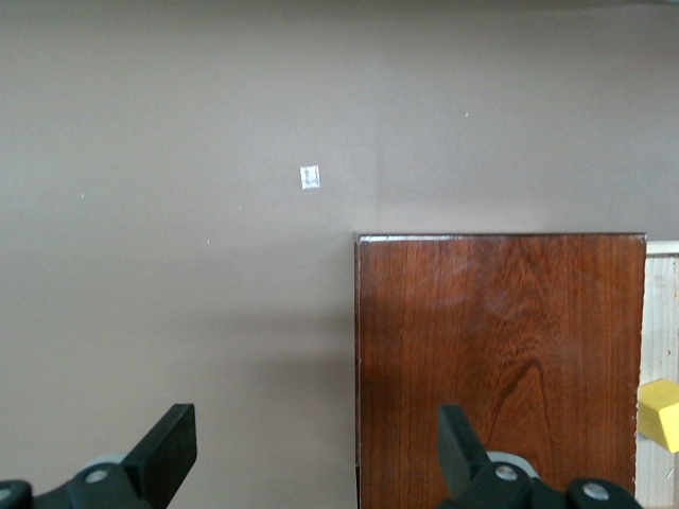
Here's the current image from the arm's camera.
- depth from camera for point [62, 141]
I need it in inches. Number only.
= 21.7
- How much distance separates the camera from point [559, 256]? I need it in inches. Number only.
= 14.2
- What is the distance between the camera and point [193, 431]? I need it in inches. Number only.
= 5.9
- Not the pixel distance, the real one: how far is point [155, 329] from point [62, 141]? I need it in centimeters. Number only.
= 28.4
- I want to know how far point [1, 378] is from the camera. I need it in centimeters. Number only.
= 57.6
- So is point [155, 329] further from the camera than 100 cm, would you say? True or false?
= false
